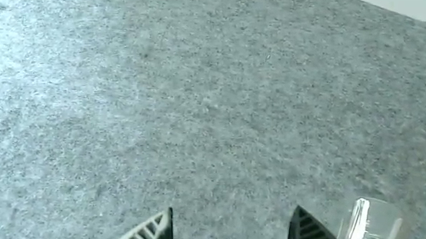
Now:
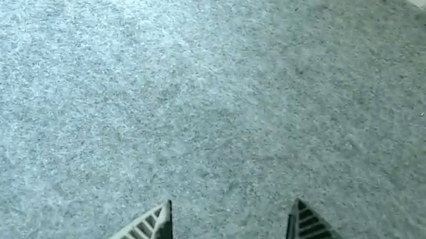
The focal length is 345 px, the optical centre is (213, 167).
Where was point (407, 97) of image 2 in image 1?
[251, 46]
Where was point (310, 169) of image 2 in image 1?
[174, 145]
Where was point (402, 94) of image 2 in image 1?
[246, 44]
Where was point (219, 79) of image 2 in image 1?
[62, 89]
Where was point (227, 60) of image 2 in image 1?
[67, 67]
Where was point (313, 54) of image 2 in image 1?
[154, 34]
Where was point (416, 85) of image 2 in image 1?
[257, 32]
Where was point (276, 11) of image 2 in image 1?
[107, 3]
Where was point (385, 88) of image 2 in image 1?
[230, 44]
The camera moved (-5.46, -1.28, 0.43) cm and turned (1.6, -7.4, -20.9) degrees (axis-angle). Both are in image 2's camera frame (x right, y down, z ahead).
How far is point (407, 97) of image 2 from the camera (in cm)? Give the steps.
Match in image 1: (251, 46)
Lens distortion: small
With the camera's turn undone = (251, 46) rotated by (-1.6, 7.4, 20.9) degrees = (336, 83)
Parallax in x = 336 - 407 = -71 px
Pixels from centre = 336 - 213 = 123 px
Depth = (focal length × move right - pixels from centre × move ahead) / parallax = (345 × (-5.46) - 123 × 0.43) / (-71) = (-1883.7 - 52.89) / (-71) = -1936.59 / (-71) = 27.3 cm
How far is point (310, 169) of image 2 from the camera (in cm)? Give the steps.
Match in image 1: (174, 145)
Lens distortion: small
With the camera's turn undone = (174, 145) rotated by (-1.6, 7.4, 20.9) degrees = (226, 150)
Parallax in x = 226 - 310 = -84 px
Pixels from centre = 226 - 213 = 13 px
Depth = (focal length × move right - pixels from centre × move ahead) / parallax = (345 × (-5.46) - 13 × 0.43) / (-84) = (-1883.7 - 5.59) / (-84) = -1889.29 / (-84) = 22.5 cm
